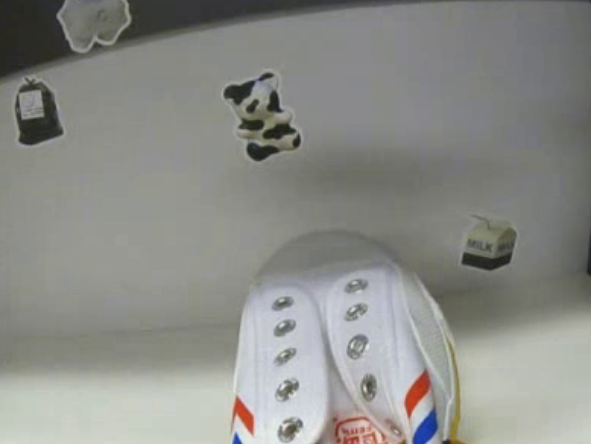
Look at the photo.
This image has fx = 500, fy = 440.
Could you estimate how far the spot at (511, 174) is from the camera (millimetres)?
285 millimetres
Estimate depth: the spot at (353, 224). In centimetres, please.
30.6 centimetres
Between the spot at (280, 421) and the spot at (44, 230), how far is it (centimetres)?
24.7 centimetres
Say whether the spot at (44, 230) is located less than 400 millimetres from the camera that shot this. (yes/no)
yes
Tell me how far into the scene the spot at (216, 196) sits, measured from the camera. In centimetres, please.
30.1 centimetres
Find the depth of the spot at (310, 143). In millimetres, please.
284 millimetres
